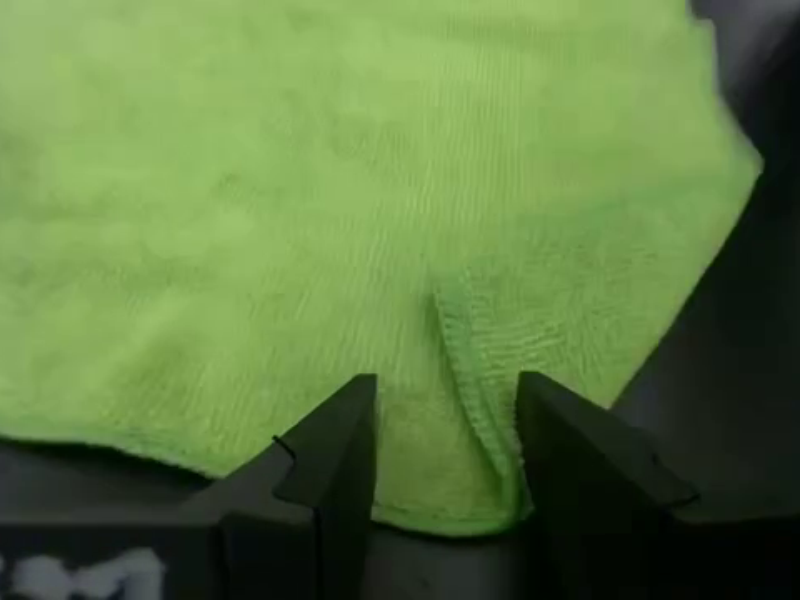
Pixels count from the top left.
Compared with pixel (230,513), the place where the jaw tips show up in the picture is higher.
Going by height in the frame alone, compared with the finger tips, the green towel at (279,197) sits higher.
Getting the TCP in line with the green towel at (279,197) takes 4.2 centimetres left and 3.1 centimetres up.
